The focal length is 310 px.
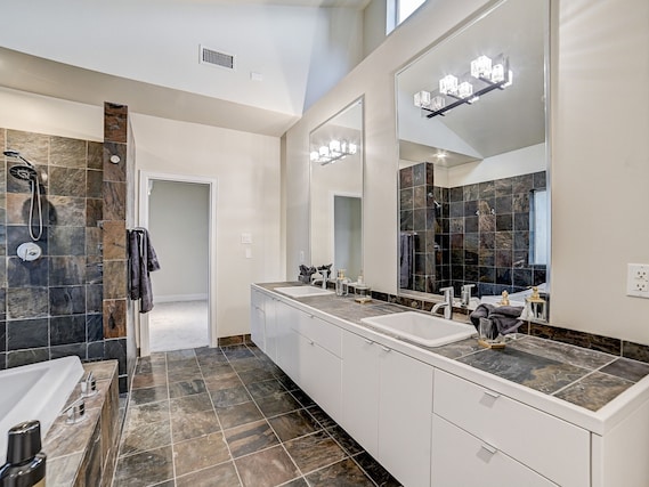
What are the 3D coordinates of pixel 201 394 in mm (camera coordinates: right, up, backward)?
(-1054, -1286, -2601)

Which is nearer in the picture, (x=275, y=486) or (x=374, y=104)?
(x=275, y=486)

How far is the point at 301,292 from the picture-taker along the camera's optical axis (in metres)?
3.08

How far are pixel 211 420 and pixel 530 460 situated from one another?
2034 mm

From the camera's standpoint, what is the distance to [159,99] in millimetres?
3059

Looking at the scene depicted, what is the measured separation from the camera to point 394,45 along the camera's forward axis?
2.29 meters

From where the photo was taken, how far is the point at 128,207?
266 cm

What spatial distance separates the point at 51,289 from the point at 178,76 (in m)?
2.26

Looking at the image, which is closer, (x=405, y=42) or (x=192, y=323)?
(x=405, y=42)

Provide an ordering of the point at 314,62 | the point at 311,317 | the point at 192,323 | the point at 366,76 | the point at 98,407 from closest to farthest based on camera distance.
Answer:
the point at 98,407 → the point at 311,317 → the point at 366,76 → the point at 314,62 → the point at 192,323

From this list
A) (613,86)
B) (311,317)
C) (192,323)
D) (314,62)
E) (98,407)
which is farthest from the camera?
(192,323)

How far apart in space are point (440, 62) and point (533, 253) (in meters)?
1.33

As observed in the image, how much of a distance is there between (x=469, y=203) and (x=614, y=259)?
74 centimetres

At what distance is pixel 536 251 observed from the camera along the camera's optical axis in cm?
150

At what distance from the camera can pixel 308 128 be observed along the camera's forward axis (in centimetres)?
347

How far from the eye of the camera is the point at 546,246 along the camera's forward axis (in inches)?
56.7

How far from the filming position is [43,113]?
9.45 ft

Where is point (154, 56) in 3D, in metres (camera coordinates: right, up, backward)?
(-1.54, 1.69, -2.74)

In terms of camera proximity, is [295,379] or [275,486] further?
[295,379]

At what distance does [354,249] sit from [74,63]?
2.77 m

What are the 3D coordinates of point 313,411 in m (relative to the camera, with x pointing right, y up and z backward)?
(-0.09, -1.29, -2.35)

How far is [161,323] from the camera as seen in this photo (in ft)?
15.9

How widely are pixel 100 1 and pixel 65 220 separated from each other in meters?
1.88
